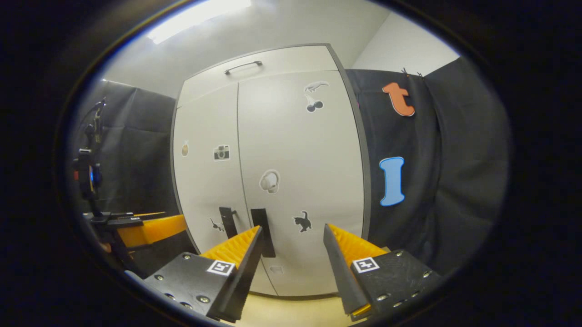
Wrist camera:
**Not the pixel distance, the real one: how far is pixel column 257, row 171 from pixel column 335, row 236 (cm)? No need to be exact.**
24 centimetres

**how far away is pixel column 224, row 222 from pixel column 386, row 199
(in cm) No need to be exact.**
78 centimetres

**Find the distance between pixel column 224, row 222 and the camera. (in cm) No need to be exact.**
33 centimetres

**Straight-line distance, pixel column 392, row 226 to pixel column 215, row 185 (cm)? No need to be exact.**
94 centimetres

